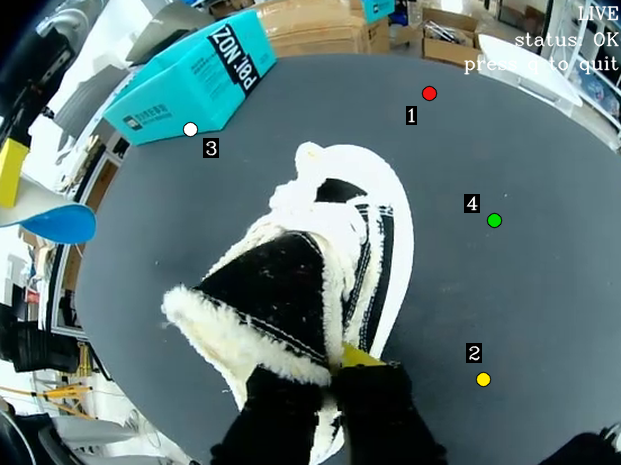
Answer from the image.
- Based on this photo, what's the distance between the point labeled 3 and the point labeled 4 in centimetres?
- Estimated: 46.6 cm.
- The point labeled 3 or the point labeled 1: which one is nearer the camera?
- The nearer one is the point labeled 1.
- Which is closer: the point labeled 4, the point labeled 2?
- It looks like the point labeled 2 is nearer.
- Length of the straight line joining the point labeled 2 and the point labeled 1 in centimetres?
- roughly 35.9 cm
